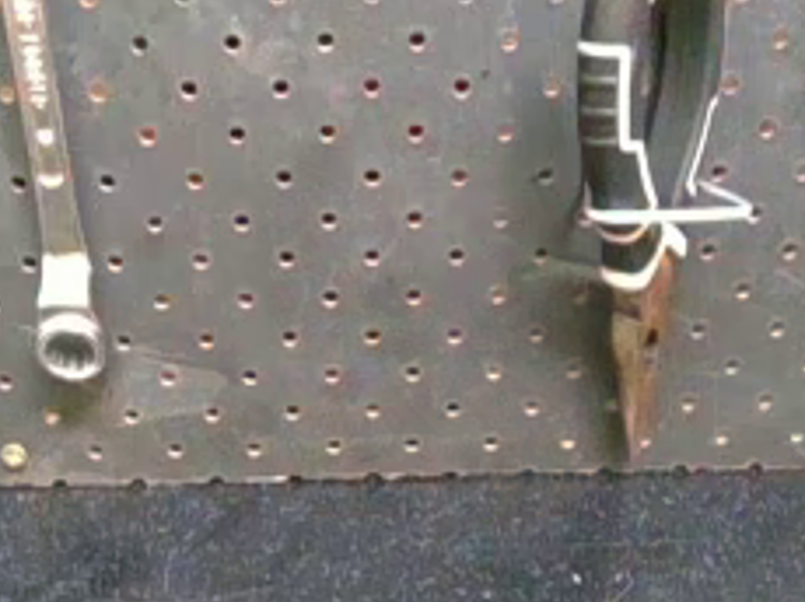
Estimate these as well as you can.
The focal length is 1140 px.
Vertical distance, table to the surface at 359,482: 0.0 cm.
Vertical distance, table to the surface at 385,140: 11.5 cm.
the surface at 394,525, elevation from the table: 0.0 cm.
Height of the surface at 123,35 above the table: 14.6 cm.
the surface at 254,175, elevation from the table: 10.5 cm.
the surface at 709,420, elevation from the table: 1.8 cm.
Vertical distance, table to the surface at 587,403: 2.6 cm.
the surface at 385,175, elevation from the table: 10.4 cm.
